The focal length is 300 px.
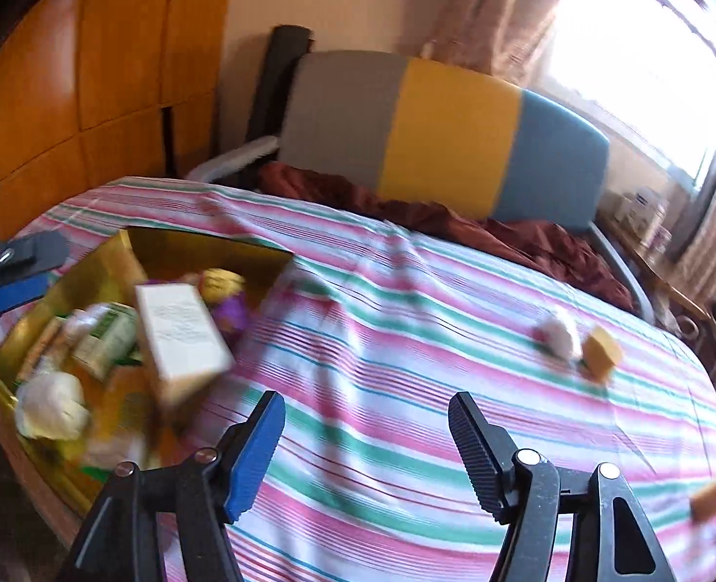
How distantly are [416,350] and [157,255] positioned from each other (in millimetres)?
329

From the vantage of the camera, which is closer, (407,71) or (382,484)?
(382,484)

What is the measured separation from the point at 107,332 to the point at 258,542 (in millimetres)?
202

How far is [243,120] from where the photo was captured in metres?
1.152

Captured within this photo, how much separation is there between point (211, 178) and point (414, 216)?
0.518 m

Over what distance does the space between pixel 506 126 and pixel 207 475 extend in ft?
3.333

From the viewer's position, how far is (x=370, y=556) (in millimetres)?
130

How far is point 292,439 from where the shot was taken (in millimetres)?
190

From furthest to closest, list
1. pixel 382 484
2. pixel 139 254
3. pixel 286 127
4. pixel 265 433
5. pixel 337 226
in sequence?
pixel 286 127 > pixel 337 226 > pixel 139 254 > pixel 382 484 > pixel 265 433

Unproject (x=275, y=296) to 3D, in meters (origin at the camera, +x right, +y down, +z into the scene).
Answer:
(-0.064, 0.003, 0.228)

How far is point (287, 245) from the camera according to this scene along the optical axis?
37.7 centimetres

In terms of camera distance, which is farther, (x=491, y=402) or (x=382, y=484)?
(x=491, y=402)

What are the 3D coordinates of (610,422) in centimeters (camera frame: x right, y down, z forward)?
(28.9, 14.3, 22.9)

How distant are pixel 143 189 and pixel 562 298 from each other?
0.836m

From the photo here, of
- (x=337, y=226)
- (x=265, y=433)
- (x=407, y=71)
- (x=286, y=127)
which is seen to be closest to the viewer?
(x=265, y=433)

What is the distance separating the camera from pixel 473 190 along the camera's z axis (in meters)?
0.857

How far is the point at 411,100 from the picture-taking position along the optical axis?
789 mm

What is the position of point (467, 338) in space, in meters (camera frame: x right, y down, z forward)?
(0.114, 0.048, 0.296)

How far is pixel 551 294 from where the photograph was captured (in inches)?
15.70

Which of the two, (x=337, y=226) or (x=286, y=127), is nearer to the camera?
(x=337, y=226)

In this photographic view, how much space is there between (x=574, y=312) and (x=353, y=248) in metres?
0.349

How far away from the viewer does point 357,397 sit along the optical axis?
0.227m

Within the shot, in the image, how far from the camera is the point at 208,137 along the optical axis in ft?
3.745
